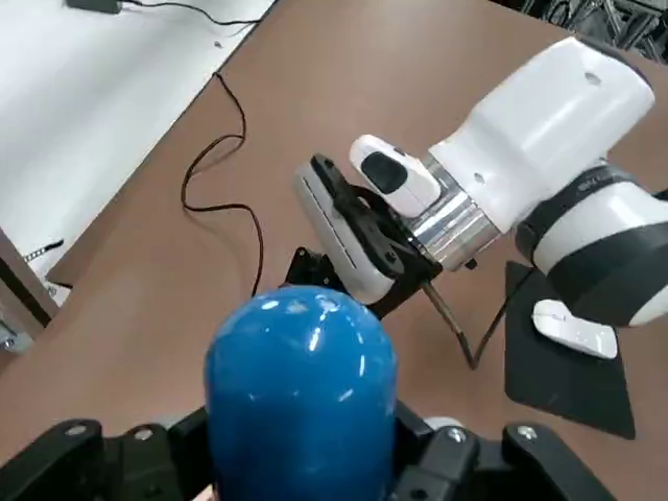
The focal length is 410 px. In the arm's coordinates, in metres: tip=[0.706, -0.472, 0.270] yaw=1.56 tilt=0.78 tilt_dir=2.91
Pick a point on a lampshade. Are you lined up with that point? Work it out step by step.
Lampshade: pixel (301, 391)
Where the gripper would land if lowered vertically: (314, 387)
Offset right in the picture ≈ -0.011 m
Offset up in the picture ≈ -0.019 m
Picture right, in the arm's axes = (cos(yaw), sin(yaw)) = (cos(1.56), sin(1.56)) = (0.011, 1.000)
Picture up, in the arm's axes = (-sin(yaw), cos(yaw)) = (-1.000, 0.011)
Move = offset right × picture right + offset up × picture up = -0.011 × (0.011, 1.000) + (-0.019) × (-1.000, 0.011) = (0.019, -0.011) m
New position = tip + move = (0.706, -0.472) + (0.019, -0.011) = (0.725, -0.483) m
Length of the move = √(0.019² + (-0.011)²) = 0.022 m
Lined up (within 0.02 m)? 0.022 ≥ 0.02, so no
